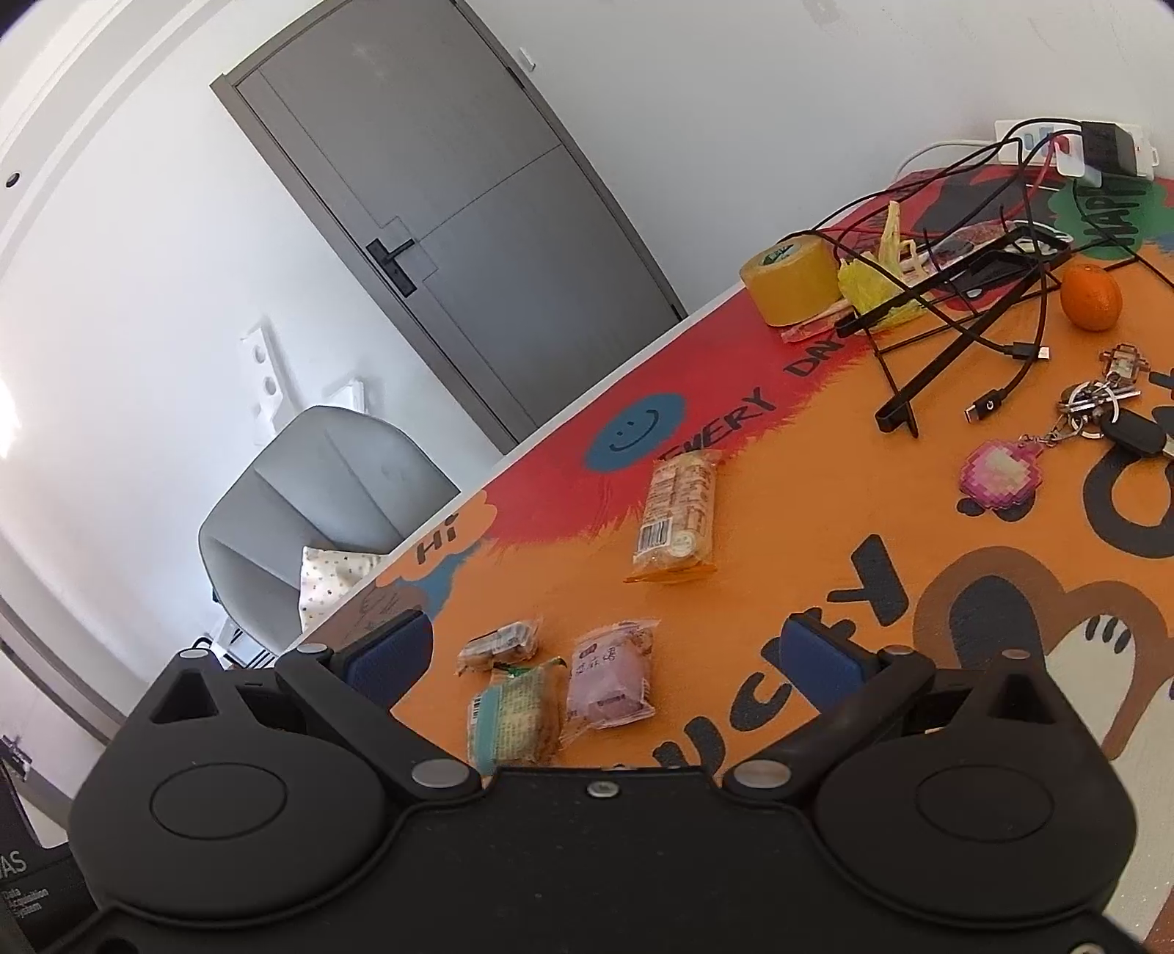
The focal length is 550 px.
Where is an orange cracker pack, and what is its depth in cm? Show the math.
Location: (679, 518)
Opposite edges: (643, 513), (713, 519)
Size in pixels = sqrt((713 - 643)**2 + (519 - 513)**2) = 70 px
Real size ~ 4.0 cm
Depth = focal length * real size / size in pixels = 550 * 4.0 / 70 = 31.4 cm
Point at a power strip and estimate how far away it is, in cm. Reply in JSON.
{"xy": [1012, 139], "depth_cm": 31.7}
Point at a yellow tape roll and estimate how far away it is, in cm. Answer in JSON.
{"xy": [789, 283], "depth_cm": 39.7}
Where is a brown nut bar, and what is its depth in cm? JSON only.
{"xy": [501, 644], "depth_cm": 30.5}
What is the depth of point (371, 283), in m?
1.660
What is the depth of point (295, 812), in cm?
4.4
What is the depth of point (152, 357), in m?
1.477
